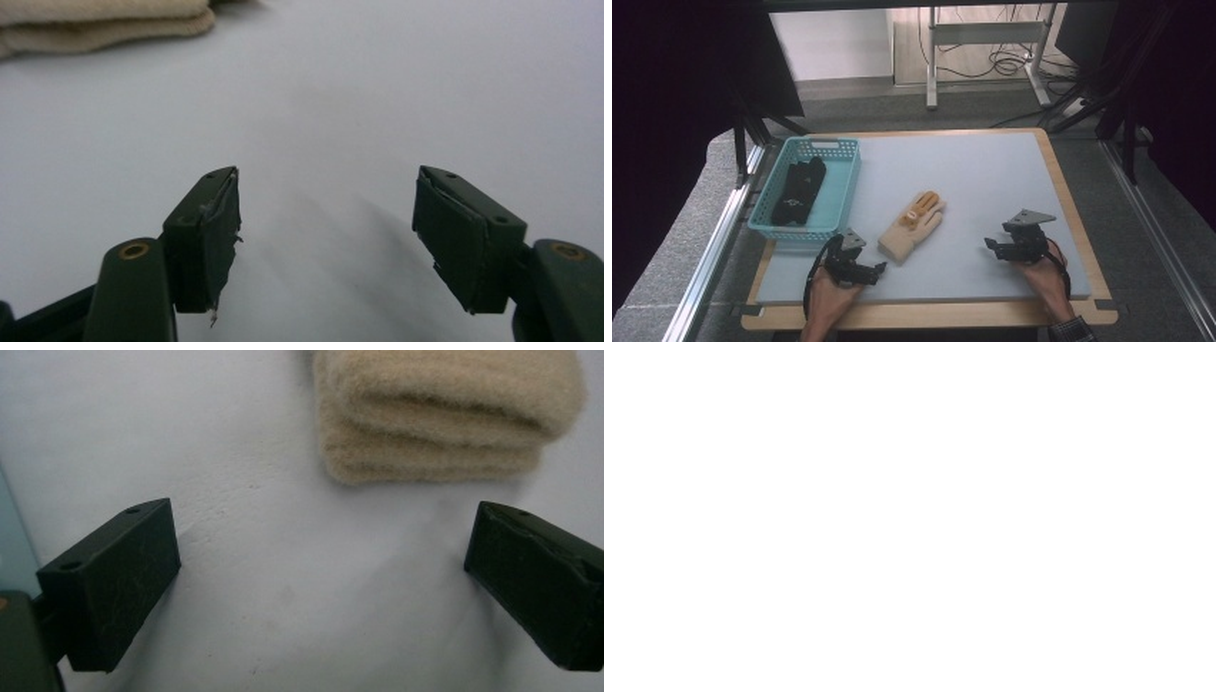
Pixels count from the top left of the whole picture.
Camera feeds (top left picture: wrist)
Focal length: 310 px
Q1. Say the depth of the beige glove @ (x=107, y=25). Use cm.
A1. 20.3 centimetres.

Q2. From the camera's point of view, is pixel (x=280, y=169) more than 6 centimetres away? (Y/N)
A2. Y.

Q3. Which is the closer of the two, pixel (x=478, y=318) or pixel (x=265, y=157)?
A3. Pixel (x=478, y=318).

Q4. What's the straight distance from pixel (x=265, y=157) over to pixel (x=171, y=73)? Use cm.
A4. 8.8 centimetres.

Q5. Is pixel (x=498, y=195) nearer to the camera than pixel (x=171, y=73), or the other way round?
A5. Pixel (x=498, y=195).

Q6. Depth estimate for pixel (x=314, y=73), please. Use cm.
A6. 18.9 centimetres.

